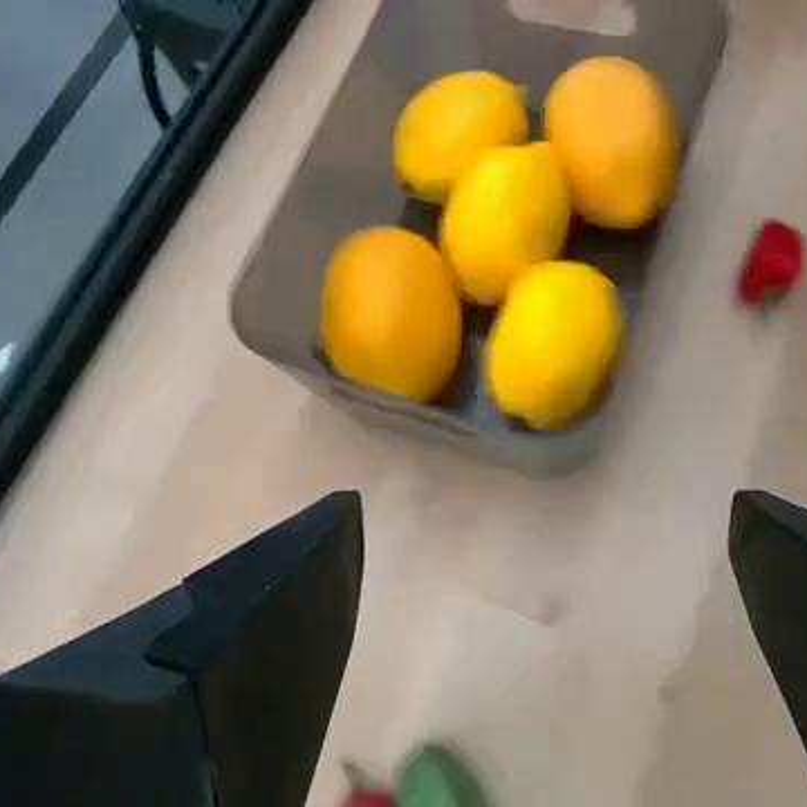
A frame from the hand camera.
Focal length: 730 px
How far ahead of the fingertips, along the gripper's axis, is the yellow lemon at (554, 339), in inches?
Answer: ~6.5 inches.
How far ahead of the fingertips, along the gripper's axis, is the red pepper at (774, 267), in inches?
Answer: ~8.0 inches.
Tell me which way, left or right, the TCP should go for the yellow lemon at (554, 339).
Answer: Right.
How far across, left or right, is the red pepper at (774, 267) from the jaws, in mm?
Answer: Right: 108 millimeters.
